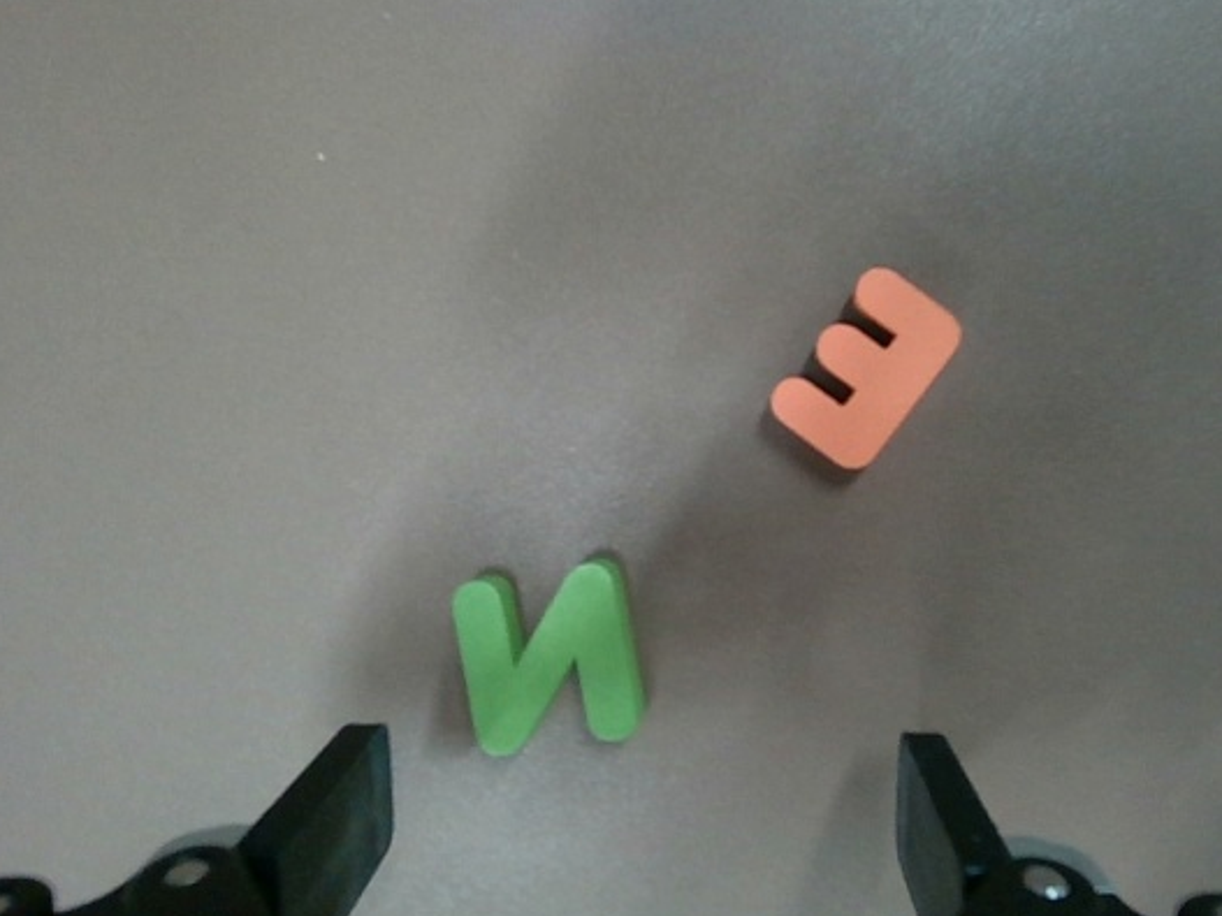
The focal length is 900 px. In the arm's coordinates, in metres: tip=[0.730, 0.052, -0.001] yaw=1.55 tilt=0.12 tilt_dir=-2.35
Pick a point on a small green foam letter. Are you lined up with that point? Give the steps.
Small green foam letter: pixel (515, 682)
Where the gripper would land: (644, 777)
Gap right in the image ≈ -0.021 m
Gap up in the image ≈ 0.019 m
Image right, in the arm's axes = (cos(yaw), sin(yaw)) = (cos(1.55), sin(1.55)) = (0.021, 1.000)
Image up, in the arm's axes = (-sin(yaw), cos(yaw)) = (-1.000, 0.021)
Move = gap right × image right + gap up × image up = -0.021 × (0.021, 1.000) + 0.019 × (-1.000, 0.021) = (-0.019, -0.021) m
New position = tip + move = (0.730, 0.052) + (-0.019, -0.021) = (0.711, 0.031) m
Distance to move = √((-0.019)² + (-0.021)²) = 0.028 m
Lined up (within 0.02 m)? 0.028 ≥ 0.02, so no
